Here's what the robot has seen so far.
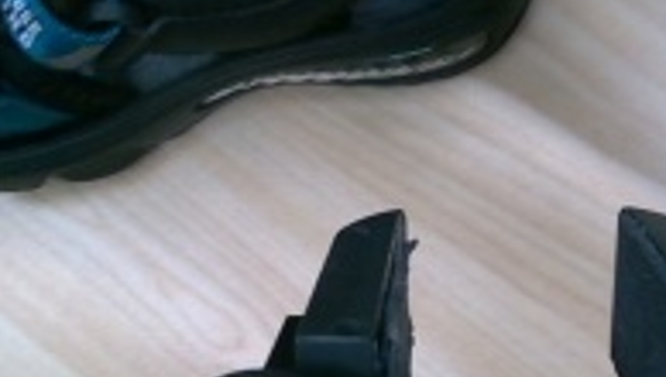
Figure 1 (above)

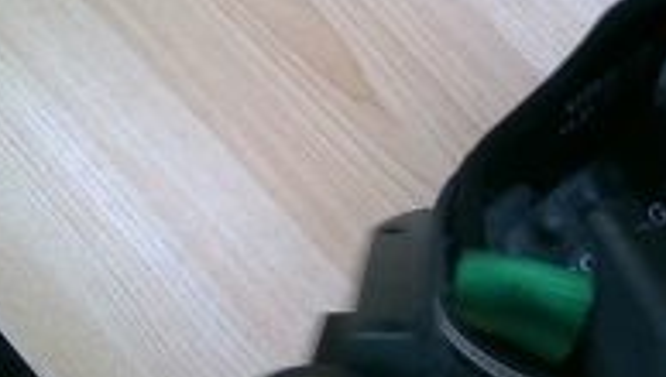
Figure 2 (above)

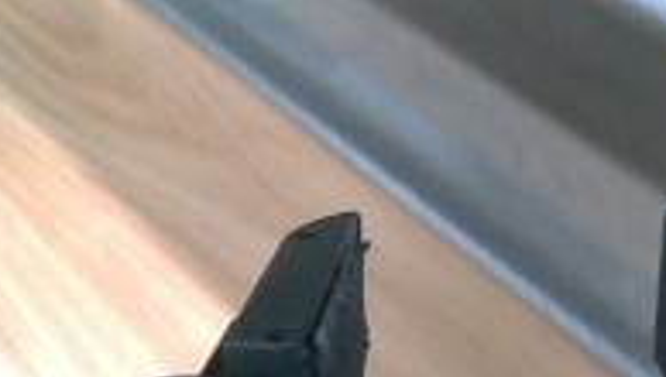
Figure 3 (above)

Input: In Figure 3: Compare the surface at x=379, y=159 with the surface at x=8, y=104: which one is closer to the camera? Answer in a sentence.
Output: Of the surface at x=379, y=159 and the surface at x=8, y=104, the camera is closer to the surface at x=379, y=159.
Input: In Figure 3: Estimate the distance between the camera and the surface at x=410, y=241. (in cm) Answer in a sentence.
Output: The image puts the surface at x=410, y=241 at a depth of 33.0 centimeters.
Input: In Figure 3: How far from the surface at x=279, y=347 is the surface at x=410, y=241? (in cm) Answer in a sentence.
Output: In the real scene, the surface at x=410, y=241 and the surface at x=279, y=347 are separated by 26.0 centimeters, point to point.
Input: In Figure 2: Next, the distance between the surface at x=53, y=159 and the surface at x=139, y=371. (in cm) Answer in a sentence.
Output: In the real scene, the surface at x=53, y=159 and the surface at x=139, y=371 are separated by 6.7 centimeters, point to point.
